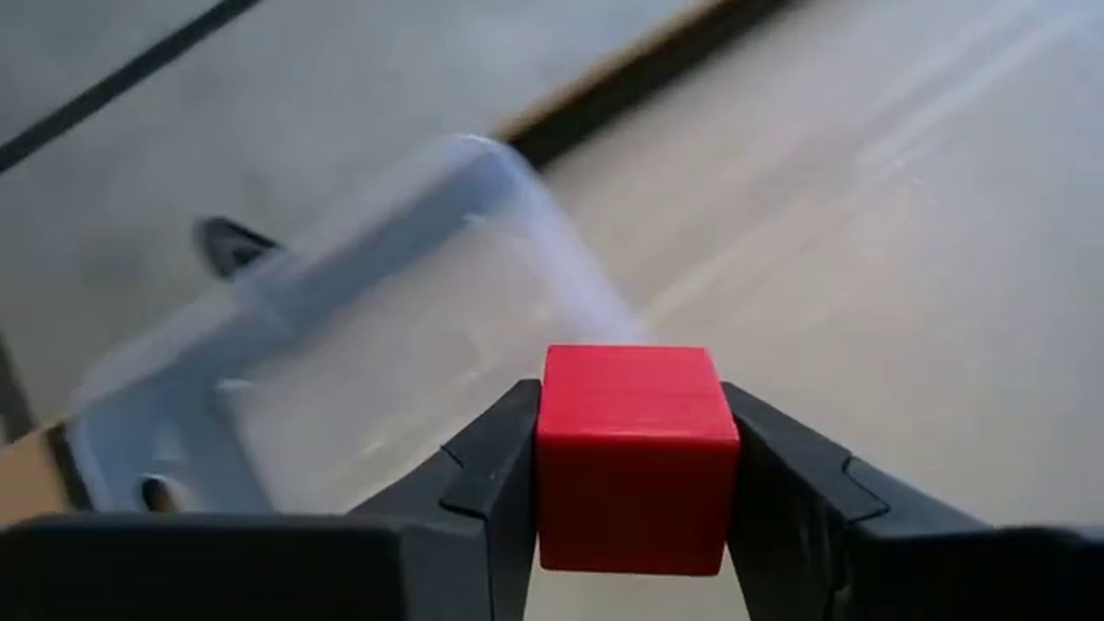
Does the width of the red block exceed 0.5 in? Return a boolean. True
